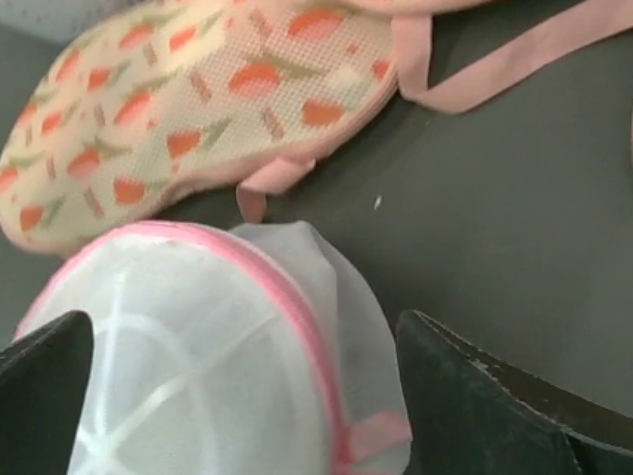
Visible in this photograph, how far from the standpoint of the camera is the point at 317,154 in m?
0.31

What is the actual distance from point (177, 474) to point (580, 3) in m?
0.29

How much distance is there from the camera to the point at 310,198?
344mm

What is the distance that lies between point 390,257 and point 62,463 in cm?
21.9

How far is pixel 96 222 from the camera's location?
34.5cm

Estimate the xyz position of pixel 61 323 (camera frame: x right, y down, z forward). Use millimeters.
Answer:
(-56, 19, 122)

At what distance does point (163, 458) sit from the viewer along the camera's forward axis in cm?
16.8

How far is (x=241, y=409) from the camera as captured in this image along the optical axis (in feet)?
0.55

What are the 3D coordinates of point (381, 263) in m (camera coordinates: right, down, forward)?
(0.034, 0.014, 0.313)

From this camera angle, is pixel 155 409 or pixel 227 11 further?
pixel 227 11

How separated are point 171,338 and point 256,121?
0.552 feet

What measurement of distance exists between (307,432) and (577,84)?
0.23 metres

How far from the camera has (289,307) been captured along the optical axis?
176 millimetres

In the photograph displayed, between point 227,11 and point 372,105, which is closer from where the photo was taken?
point 372,105

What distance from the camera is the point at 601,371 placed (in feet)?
0.85

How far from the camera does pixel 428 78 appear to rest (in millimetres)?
329

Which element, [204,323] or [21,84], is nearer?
[204,323]

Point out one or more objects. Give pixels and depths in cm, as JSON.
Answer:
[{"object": "bag", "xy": [199, 432], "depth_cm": 16.6}]
